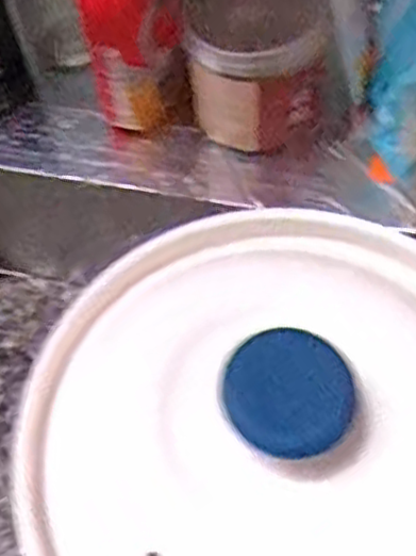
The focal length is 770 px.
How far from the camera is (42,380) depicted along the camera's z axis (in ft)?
1.072

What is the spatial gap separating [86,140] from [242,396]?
265 mm

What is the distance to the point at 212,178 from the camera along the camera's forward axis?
48.2 cm

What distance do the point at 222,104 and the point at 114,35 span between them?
0.255 feet

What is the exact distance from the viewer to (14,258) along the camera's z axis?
0.611 meters

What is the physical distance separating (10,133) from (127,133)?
0.276 ft

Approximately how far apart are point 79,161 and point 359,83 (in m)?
0.180

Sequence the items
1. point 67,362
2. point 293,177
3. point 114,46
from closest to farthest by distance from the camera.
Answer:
point 67,362, point 114,46, point 293,177

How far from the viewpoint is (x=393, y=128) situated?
1.425ft

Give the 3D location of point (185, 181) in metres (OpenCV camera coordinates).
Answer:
(-0.014, -0.061, 0.483)

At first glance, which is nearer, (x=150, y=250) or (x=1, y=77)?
(x=150, y=250)

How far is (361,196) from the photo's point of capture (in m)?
0.457

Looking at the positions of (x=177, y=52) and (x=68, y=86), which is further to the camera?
(x=68, y=86)

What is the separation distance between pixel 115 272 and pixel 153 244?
0.023 m

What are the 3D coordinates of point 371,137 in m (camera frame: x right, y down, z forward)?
(0.094, -0.081, 0.445)

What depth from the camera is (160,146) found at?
494 mm

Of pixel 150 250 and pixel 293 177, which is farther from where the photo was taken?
pixel 293 177

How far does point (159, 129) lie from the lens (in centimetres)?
49.3

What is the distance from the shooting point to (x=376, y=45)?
0.441 meters

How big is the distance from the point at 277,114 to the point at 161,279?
0.144 metres

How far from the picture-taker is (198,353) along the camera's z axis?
1.037 feet

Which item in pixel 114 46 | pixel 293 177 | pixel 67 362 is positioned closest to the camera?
pixel 67 362

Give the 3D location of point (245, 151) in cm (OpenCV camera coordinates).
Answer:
(2.3, -7.8, 47.1)
